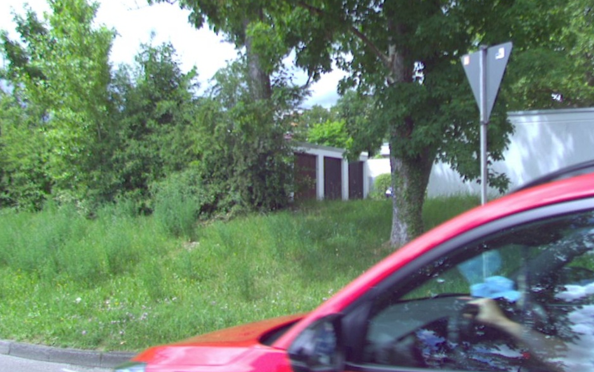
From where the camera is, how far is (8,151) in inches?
912

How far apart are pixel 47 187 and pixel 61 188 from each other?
2.59 m

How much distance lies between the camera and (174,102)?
17647 millimetres

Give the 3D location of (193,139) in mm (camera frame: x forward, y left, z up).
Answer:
(14826, 2406, 1037)

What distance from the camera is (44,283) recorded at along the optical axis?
10851 millimetres

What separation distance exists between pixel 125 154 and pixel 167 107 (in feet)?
6.42

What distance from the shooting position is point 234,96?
46.1 feet

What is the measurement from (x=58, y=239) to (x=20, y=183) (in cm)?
1230

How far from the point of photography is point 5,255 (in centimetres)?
1233

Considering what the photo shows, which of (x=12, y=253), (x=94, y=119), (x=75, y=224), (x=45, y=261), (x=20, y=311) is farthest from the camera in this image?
(x=94, y=119)

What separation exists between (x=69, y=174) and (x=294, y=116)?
776 centimetres

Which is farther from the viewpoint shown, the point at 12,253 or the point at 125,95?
the point at 125,95

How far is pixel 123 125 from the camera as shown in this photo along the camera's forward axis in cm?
1659

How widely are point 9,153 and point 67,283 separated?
14.2 metres

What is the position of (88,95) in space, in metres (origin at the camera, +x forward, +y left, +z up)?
(16.04, 5.21, 2.19)

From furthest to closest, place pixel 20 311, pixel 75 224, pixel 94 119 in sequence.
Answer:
1. pixel 94 119
2. pixel 75 224
3. pixel 20 311

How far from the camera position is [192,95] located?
17.2 meters

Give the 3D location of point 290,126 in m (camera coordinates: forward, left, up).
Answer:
(14.83, 0.16, 1.34)

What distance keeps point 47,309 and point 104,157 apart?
8.61 m

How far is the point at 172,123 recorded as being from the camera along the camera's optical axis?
55.1 feet

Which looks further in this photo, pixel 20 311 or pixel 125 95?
pixel 125 95

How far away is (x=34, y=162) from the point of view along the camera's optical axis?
21849 millimetres

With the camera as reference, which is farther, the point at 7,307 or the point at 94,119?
the point at 94,119
